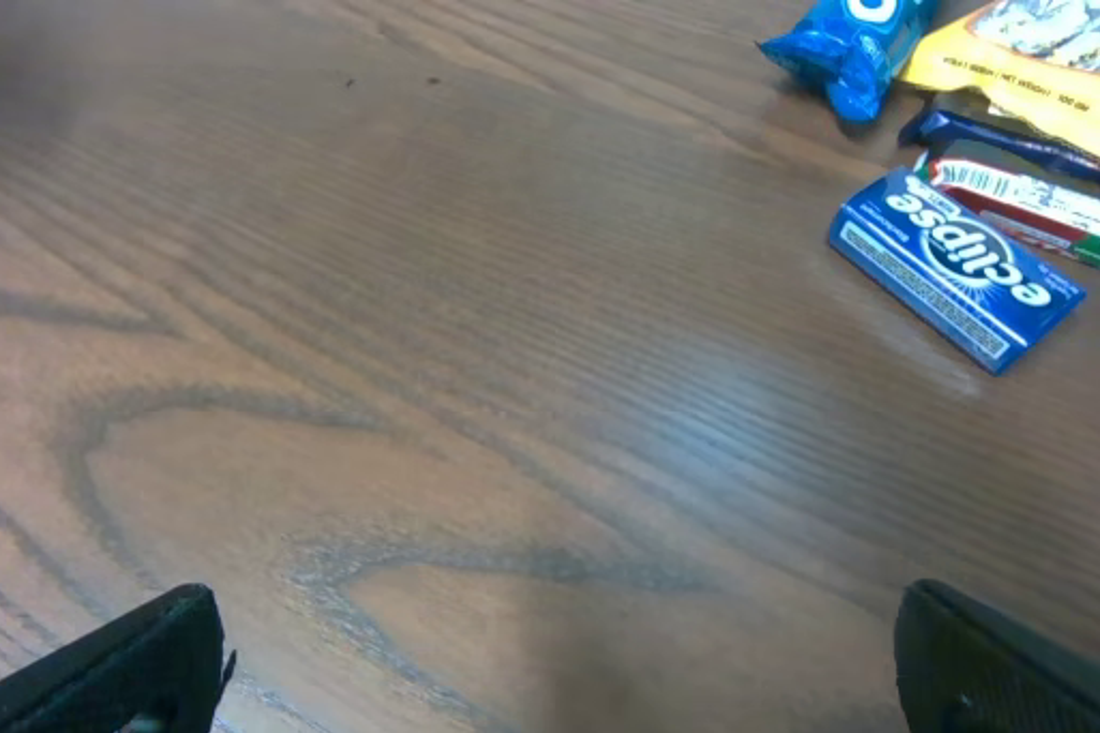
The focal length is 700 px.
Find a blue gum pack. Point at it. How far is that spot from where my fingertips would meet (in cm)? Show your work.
Where the fingertips would meet: pixel (547, 638), depth ≈ 9.5 cm
Blue gum pack: pixel (987, 292), depth ≈ 22.5 cm
Ahead = object depth - fingertip depth = 22.5 - 9.5 = 13.0 cm
Right of the fingertips ≈ 14.3 cm
Down from the fingertips ≈ -6.4 cm
Distance = √(ahead² + right² + down²) = √(13.0² + 14.3² + (-6.4)²) = 20.4 cm
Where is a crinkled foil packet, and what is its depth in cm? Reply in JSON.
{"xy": [1086, 65], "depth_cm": 26.9}
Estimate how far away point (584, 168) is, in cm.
28.5
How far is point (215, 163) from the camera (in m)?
0.283
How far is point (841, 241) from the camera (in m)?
0.252
